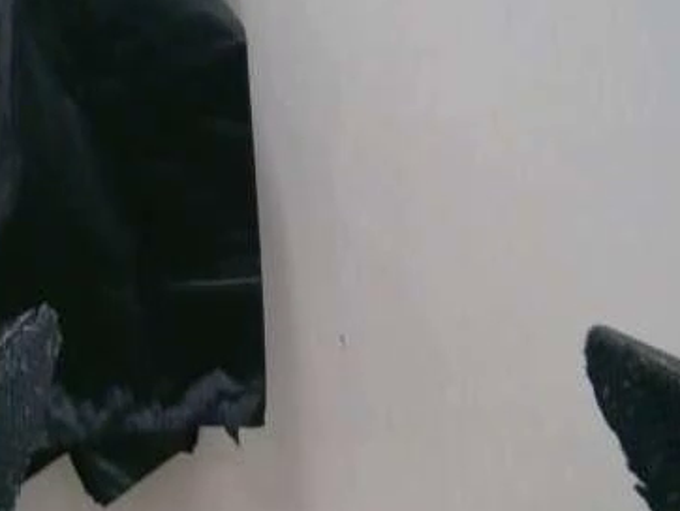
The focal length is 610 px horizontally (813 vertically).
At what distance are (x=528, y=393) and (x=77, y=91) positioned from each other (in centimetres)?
39.6

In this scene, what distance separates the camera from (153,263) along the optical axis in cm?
40.5

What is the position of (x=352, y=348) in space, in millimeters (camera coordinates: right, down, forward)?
(8, 60, 521)

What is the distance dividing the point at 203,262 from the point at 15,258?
0.421 feet

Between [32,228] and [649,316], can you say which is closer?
[32,228]

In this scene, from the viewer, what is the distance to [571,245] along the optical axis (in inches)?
20.64

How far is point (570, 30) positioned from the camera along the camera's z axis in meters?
0.507

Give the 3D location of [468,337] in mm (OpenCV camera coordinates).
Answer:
(103, 52, 527)

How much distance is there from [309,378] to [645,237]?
278mm

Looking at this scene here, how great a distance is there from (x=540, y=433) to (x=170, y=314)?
0.323 metres

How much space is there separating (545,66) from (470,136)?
0.066 m

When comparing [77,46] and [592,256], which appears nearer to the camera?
[77,46]

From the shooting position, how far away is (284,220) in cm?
50.6

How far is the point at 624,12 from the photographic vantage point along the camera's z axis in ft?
1.664

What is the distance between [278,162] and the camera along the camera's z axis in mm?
500

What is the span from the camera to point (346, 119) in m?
0.502

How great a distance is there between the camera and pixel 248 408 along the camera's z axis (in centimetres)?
40.3

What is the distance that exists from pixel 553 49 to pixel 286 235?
0.229 meters

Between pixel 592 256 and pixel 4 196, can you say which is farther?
pixel 592 256

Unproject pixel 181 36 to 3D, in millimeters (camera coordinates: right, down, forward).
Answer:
(-103, -105, 392)

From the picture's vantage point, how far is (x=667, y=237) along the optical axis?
1.731ft
